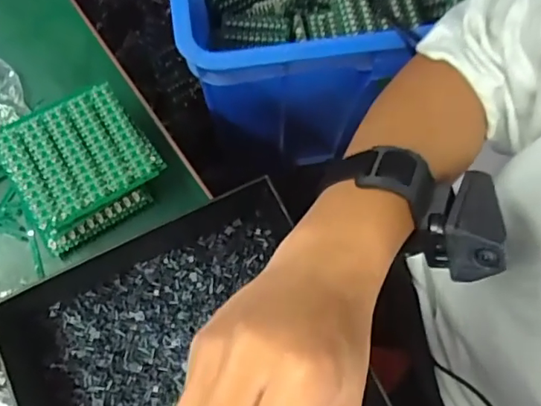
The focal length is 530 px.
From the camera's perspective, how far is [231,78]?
0.527 m

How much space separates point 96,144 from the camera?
0.381 meters

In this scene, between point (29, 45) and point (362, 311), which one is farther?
point (29, 45)

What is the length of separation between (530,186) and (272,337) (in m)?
0.220

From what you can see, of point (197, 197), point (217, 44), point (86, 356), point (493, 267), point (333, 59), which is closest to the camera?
point (493, 267)

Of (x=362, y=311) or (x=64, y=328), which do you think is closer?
(x=362, y=311)

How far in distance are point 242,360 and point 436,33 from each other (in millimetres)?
260

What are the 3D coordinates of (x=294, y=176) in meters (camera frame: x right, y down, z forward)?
(0.037, -0.041, 0.841)

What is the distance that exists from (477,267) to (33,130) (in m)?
0.306

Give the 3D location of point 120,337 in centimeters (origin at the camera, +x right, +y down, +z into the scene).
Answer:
(-9.7, 8.7, 34.9)

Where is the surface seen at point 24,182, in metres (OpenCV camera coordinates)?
(-0.171, -0.014, 0.371)

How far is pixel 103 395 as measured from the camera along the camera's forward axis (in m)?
0.338

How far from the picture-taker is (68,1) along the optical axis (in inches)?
17.92

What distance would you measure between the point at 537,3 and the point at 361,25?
28.3cm

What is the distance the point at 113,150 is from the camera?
1.253 feet

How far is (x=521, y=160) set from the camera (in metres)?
0.341

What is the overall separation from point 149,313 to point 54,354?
0.063 m

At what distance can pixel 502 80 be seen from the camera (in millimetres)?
321

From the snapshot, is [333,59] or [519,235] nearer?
[519,235]

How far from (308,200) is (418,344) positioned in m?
0.334

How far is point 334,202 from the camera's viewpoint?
285 mm

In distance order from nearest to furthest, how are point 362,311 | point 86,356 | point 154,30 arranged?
1. point 362,311
2. point 86,356
3. point 154,30

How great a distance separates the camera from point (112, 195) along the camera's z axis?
37.9 cm
